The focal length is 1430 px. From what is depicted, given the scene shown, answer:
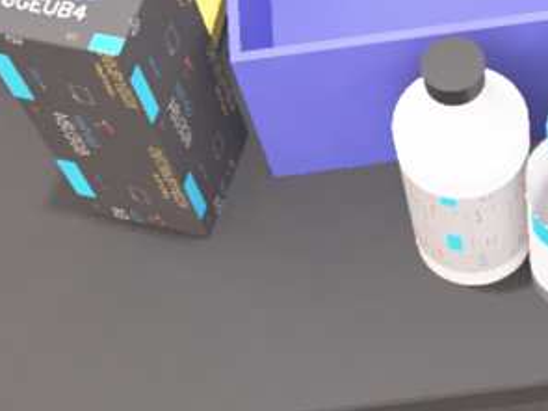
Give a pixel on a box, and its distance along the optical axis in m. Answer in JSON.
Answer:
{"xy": [116, 69], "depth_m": 0.689}

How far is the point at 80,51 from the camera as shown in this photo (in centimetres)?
68.4

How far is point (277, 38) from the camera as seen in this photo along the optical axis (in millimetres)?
891

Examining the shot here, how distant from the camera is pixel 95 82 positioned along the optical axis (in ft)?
2.322

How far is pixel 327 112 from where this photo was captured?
790 mm

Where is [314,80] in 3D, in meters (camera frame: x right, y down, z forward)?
(0.022, -0.066, 0.762)

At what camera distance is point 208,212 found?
0.827m

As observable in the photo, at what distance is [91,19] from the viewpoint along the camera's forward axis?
68.9 centimetres

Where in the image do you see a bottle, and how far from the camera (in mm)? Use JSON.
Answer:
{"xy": [465, 164], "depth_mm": 684}

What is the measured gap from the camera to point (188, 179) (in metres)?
0.787

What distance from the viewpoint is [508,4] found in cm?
87.2
